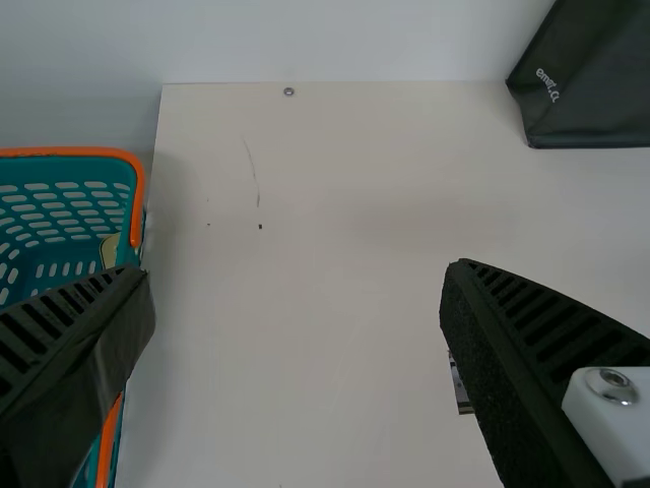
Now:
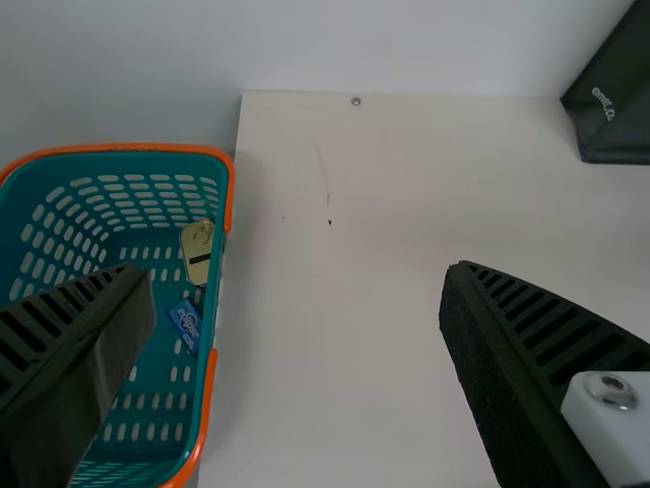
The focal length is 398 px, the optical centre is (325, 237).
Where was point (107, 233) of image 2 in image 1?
[17, 250]
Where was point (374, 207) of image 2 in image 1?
[309, 207]
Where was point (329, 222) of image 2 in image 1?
[260, 226]
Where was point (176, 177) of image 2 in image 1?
[86, 184]
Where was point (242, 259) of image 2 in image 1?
[160, 274]
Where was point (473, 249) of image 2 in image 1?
[417, 248]
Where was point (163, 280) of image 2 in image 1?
hidden
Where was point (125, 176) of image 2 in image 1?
[25, 186]
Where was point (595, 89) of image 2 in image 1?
[539, 71]
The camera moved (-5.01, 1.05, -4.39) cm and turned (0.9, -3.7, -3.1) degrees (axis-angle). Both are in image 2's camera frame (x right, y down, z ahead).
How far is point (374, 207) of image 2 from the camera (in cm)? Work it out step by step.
Same point in image 1: (309, 207)
Lens distortion: small
Without the rotation = (309, 207) rotated by (-0.9, 3.7, 3.1) degrees = (336, 213)
Disparity in x = 336 − 374 = -38 px
Pixels from centre = 336 − 325 = 11 px
Depth = (focal length × move right − pixels from centre × move ahead) ÷ disparity = (398 × (-5.01) − 11 × (-4.39)) ÷ (-38) = (-1993.98 − (-48.29)) ÷ (-38) = -1945.69 ÷ (-38) = 51.2 cm
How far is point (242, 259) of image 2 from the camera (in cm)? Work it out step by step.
Same point in image 1: (160, 274)
Lens distortion: small
Without the rotation = (160, 274) rotated by (-0.9, 3.7, 3.1) degrees = (187, 271)
Disparity in x = 187 − 242 = -55 px
Pixels from centre = 187 − 325 = -138 px
Depth = (focal length × move right − pixels from centre × move ahead) ÷ disparity = (398 × (-5.01) − (-138) × (-4.39)) ÷ (-55) = (-1993.98 − 605.82) ÷ (-55) = -2599.8 ÷ (-55) = 47.3 cm
